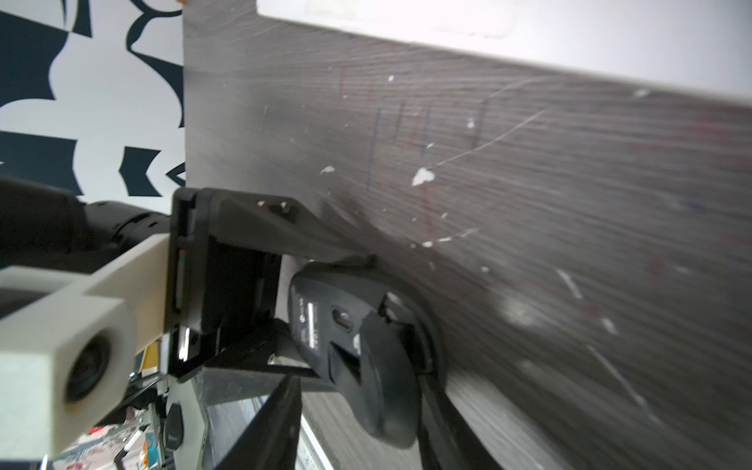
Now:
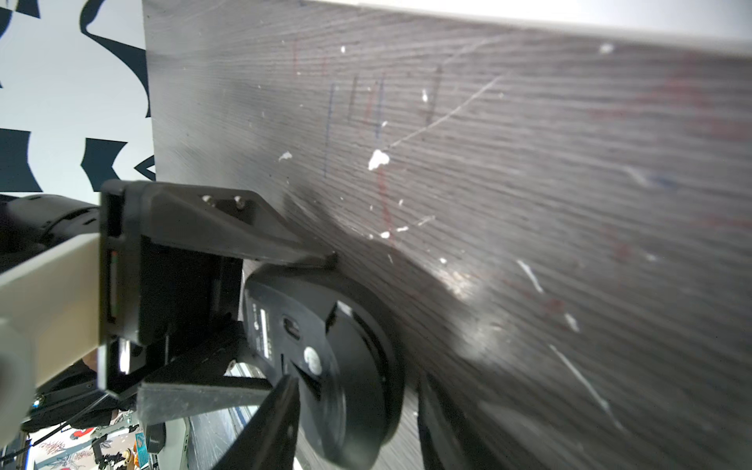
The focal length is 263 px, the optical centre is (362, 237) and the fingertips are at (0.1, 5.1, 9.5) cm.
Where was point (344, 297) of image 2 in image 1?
[393, 289]
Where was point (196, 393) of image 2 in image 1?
[249, 378]
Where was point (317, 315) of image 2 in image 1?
[369, 304]
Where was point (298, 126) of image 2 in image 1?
[342, 143]
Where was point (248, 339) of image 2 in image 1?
[292, 332]
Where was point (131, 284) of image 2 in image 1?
[197, 278]
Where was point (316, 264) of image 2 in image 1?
[359, 263]
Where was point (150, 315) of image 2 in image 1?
[210, 306]
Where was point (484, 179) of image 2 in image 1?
[527, 198]
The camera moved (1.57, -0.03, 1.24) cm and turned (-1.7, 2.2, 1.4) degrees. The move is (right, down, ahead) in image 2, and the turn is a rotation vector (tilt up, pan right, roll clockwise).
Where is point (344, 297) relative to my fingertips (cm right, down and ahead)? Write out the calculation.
In image 1: (393, 289)
Lens distortion: small
With the camera's turn undone = (393, 289) rotated by (1.7, -2.2, -1.4) degrees = (384, 280)
Parallax in x = 384 - 344 = 40 px
Pixels from centre = 384 - 362 = 22 px
Depth = (focal length × move right - pixels from centre × move ahead) / parallax = (263 × 1.57 - 22 × 1.24) / 40 = (412.91 - 27.28) / 40 = 385.63 / 40 = 9.6 cm
Right of the camera = (x - centre x) × depth / focal length = (344 - 362) × 9.6 / 263 = -0.7 cm
Down from the camera = (y - centre y) × depth / focal length = (297 - 237) × 9.6 / 263 = 2.2 cm
From the fingertips = (right, down, depth) - fingertips = (-0.7, 2.2, 9.6) - (0.1, 5.1, 9.5) = (-0.8, -2.9, 0.1) cm
Between the fingers? no
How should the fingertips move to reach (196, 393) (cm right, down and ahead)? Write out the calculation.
In image 1: (249, 378)
Lens distortion: small
With the camera's turn undone = (249, 378) rotated by (1.7, -2.2, -1.4) degrees = (242, 373)
Parallax in x = 242 - 196 = 46 px
Pixels from centre = 242 - 362 = -120 px
Depth = (focal length × move right - pixels from centre × move ahead) / parallax = (263 × 1.57 - (-120) × 1.24) / 46 = (412.91 - (-148.8)) / 46 = 561.71 / 46 = 12.2 cm
Right of the camera ≈ -7.7 cm
Down from the camera ≈ 6.8 cm
From the fingertips = (right, down, depth) - fingertips = (-7.7, 6.8, 12.2) - (0.1, 5.1, 9.5) = (-7.8, 1.7, 2.7) cm
Between the fingers? no
